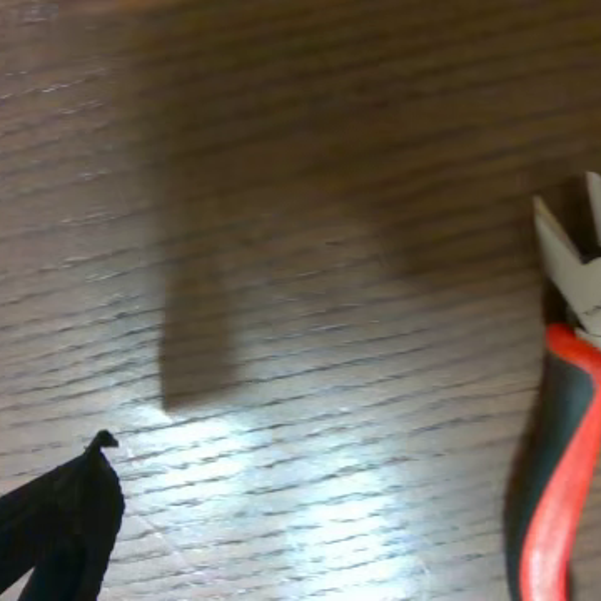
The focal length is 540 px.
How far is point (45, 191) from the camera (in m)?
0.099
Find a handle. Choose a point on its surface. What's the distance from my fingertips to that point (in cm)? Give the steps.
Where the fingertips would meet: pixel (372, 497), depth ≈ 9.5 cm
Handle: pixel (573, 408), depth ≈ 11.1 cm
Ahead = object depth - fingertip depth = 11.1 - 9.5 = 1.6 cm
Right of the fingertips ≈ 4.1 cm
Down from the fingertips ≈ -1.2 cm
Straight-line distance = √(ahead² + right² + down²) = √(1.6² + 4.1² + (-1.2)²) = 4.6 cm
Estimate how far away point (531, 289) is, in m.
0.108
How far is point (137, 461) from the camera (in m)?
0.116
